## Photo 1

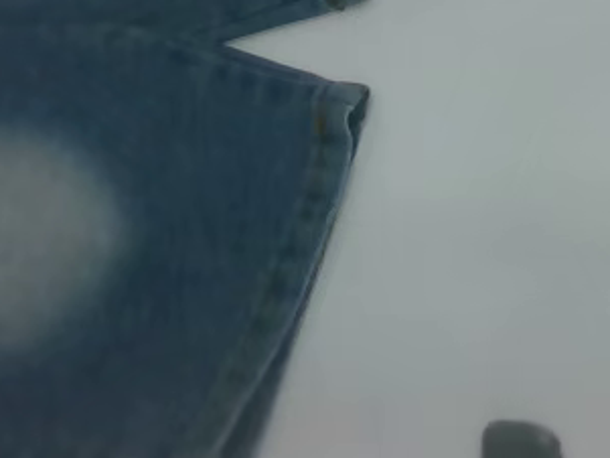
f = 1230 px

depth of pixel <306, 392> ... 459 mm
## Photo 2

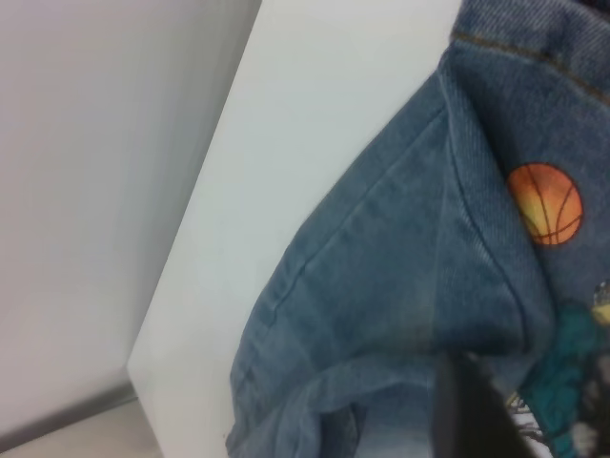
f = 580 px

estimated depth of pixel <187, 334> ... 575 mm
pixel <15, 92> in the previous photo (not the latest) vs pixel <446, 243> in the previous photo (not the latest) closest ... pixel <446, 243> in the previous photo (not the latest)
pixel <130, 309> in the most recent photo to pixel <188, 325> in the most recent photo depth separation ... 116 mm
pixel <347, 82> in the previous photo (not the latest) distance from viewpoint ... 528 mm
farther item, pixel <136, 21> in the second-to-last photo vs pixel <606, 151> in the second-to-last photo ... pixel <136, 21> in the second-to-last photo
